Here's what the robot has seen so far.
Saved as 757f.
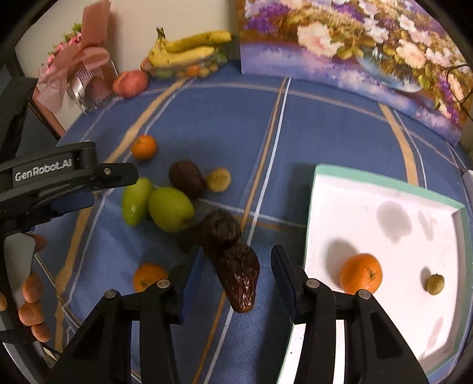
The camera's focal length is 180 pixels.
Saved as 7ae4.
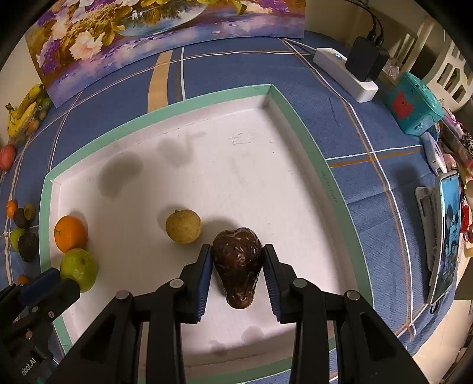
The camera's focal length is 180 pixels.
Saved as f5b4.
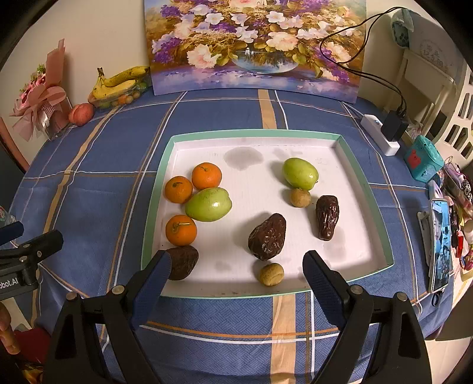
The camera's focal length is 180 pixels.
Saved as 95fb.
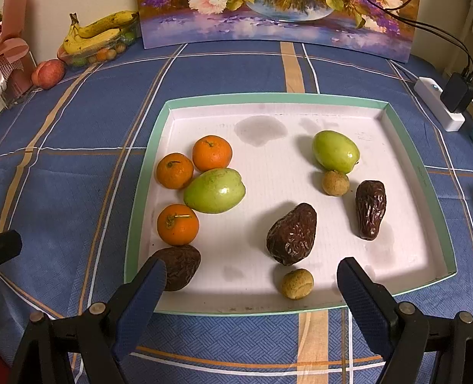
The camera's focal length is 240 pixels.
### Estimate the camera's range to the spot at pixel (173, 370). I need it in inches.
5.7

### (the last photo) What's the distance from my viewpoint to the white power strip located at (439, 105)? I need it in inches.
10.5

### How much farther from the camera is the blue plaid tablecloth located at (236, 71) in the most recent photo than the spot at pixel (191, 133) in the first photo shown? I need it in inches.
4.1

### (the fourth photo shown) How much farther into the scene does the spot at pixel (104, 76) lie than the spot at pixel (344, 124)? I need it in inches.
4.2

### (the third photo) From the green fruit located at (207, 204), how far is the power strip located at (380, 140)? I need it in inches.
15.6

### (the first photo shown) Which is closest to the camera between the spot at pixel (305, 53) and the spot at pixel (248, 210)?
spot at pixel (248, 210)

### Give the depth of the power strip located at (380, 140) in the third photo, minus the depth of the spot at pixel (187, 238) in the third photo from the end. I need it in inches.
6.9

